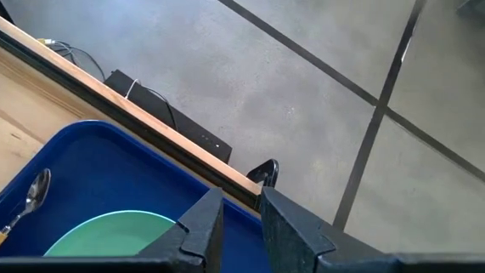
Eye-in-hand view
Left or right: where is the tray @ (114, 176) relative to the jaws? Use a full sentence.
The lateral correction needed for the tray @ (114, 176) is to the left.
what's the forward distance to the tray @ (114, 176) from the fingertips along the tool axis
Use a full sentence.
The fingertips would come level with the tray @ (114, 176) after a forward move of 30.3 cm.
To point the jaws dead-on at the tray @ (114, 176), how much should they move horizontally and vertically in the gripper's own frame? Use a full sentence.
To center the tray @ (114, 176) on the tool axis, the gripper moves 17.8 cm left and 13.7 cm down.
